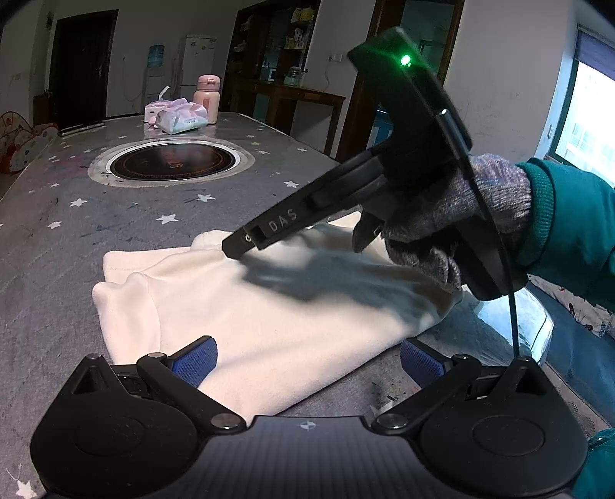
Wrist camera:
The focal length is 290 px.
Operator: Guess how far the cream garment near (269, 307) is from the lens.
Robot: ~194 millimeters
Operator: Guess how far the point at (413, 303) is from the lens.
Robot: ~223 millimeters
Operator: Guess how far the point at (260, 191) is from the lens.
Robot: ~388 millimeters
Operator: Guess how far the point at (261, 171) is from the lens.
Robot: ~458 millimeters
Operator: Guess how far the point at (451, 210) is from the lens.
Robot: ~147 millimeters
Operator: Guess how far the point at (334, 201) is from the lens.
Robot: ~147 millimeters
